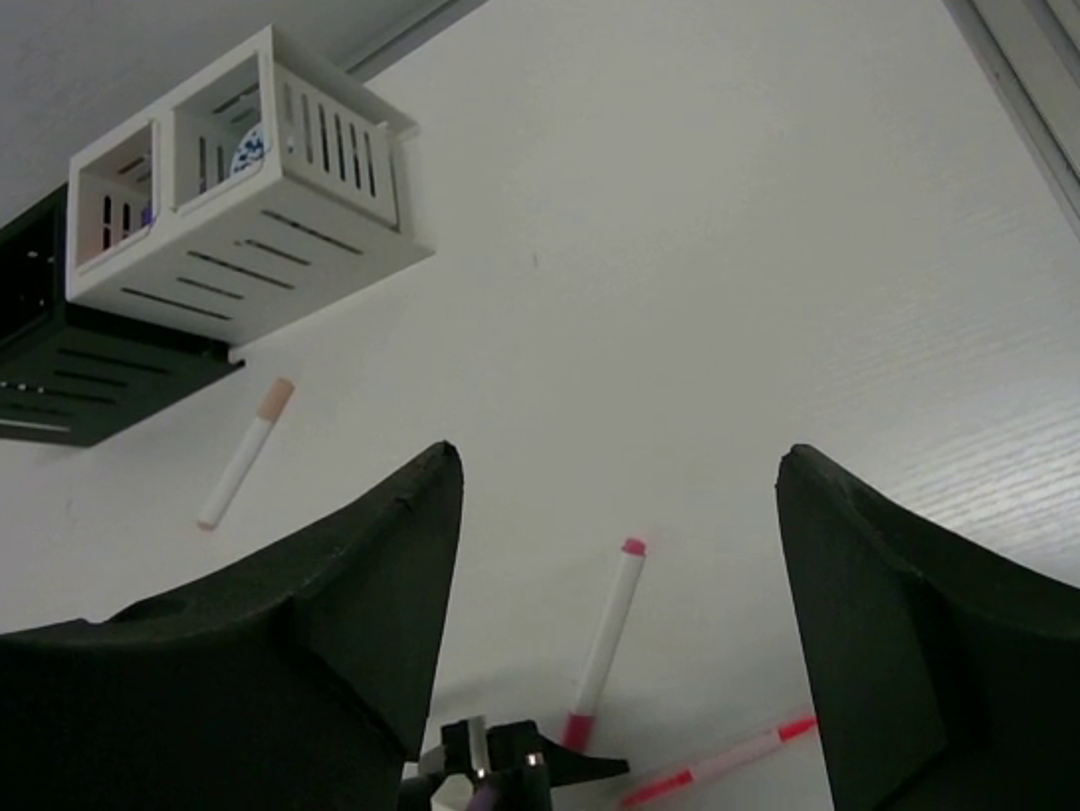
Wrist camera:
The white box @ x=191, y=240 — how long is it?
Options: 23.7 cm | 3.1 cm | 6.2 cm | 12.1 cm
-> 23.7 cm
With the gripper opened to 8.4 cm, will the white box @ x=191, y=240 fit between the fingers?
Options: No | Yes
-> No
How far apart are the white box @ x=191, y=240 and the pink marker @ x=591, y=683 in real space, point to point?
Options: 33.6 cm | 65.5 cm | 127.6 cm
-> 33.6 cm
